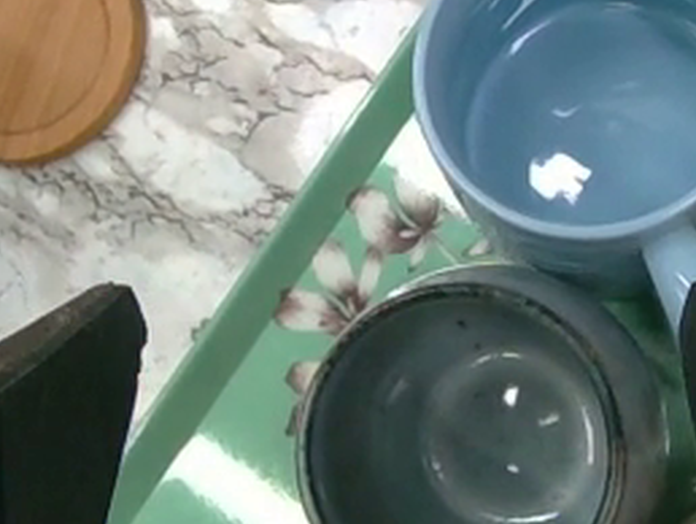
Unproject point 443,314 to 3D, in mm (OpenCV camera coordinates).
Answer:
(29, 15, 318)

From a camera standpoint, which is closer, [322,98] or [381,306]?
[381,306]

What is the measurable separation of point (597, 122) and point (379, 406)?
0.116 metres

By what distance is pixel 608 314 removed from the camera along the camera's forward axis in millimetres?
281

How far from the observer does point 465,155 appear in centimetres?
34.1

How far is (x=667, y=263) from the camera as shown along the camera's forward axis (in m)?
0.256

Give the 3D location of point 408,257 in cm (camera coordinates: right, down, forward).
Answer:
(2.1, -0.2, 35.6)

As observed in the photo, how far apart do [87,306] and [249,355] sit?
9.13 inches

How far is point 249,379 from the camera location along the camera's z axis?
0.368 metres

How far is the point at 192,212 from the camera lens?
1.267 feet

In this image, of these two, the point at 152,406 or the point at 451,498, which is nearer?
the point at 451,498

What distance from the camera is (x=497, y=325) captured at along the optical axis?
0.326 metres

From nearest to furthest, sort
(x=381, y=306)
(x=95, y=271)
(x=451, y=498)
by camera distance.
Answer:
1. (x=381, y=306)
2. (x=451, y=498)
3. (x=95, y=271)

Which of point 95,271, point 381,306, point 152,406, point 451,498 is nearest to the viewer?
point 381,306

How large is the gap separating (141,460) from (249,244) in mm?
80

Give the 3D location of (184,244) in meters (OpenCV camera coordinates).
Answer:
(-0.057, -0.007, 0.386)

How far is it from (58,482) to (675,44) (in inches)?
10.38

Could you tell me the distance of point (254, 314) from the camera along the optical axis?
36.5cm

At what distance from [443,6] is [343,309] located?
12.2 centimetres

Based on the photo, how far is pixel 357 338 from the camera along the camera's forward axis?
0.267 meters

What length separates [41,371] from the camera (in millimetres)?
118

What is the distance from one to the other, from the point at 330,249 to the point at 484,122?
68mm

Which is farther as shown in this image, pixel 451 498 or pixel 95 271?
pixel 95 271
